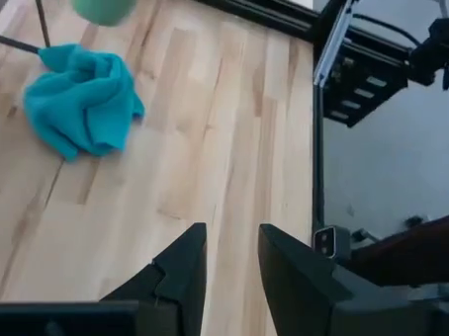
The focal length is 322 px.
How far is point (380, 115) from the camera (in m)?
1.900
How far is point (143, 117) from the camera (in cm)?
47.4
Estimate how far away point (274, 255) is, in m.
0.087
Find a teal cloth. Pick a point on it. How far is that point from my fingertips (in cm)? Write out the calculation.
Where the fingertips would meet: pixel (234, 236), depth: about 11.0 cm
Teal cloth: pixel (84, 99), depth: about 39.9 cm
Forward = object depth - fingertip depth = 39.9 - 11.0 = 28.9 cm
Right of the fingertips: about -16.0 cm
Down from the fingertips: about -12.1 cm
Straight-line distance = sqrt(forward^2 + right^2 + down^2) = sqrt(28.9^2 + (-16.0)^2 + (-12.1)^2) = 35.2 cm
